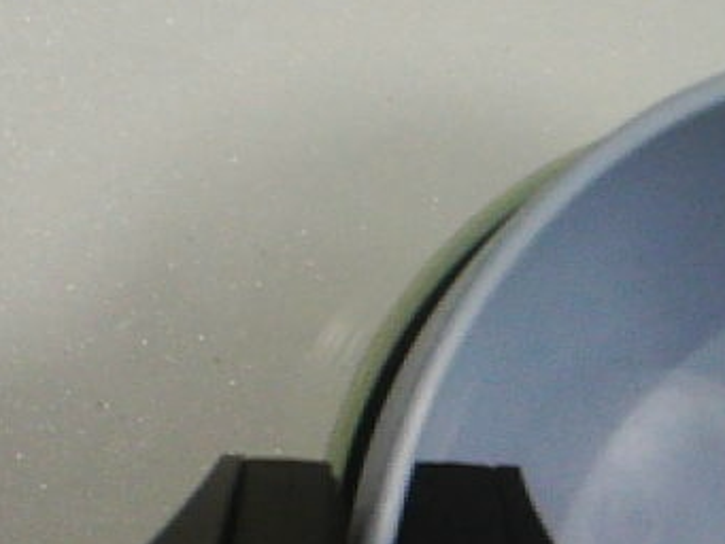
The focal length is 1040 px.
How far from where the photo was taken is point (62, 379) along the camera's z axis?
0.620 ft

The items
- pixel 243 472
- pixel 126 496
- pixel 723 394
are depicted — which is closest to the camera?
pixel 243 472

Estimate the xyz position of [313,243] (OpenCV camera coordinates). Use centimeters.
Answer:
(-0.9, -0.5, 19.6)

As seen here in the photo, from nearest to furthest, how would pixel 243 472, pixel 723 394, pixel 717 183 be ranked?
1. pixel 243 472
2. pixel 717 183
3. pixel 723 394

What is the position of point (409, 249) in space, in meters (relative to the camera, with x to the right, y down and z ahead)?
(0.009, -0.004, 0.198)

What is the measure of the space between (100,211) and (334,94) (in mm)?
49

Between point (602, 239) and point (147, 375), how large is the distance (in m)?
0.090

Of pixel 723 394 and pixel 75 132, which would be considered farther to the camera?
pixel 75 132

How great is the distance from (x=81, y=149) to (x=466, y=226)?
7.3cm

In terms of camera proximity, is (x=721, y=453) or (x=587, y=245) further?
(x=721, y=453)

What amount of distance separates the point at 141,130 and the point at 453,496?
0.112 m

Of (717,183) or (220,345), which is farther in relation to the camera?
(220,345)

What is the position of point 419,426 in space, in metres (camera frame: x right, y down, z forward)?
(0.006, 0.016, 0.105)

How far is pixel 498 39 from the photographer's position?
20.4cm

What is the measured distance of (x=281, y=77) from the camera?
19.9 centimetres

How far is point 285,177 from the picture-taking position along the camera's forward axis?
0.197m

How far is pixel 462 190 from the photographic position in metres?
0.201

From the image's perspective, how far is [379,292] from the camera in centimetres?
19.7

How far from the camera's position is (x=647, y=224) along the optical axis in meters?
0.144

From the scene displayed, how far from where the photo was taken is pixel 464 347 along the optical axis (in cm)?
14.0

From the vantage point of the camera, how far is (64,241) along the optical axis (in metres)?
0.191

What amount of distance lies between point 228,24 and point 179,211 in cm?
3.7
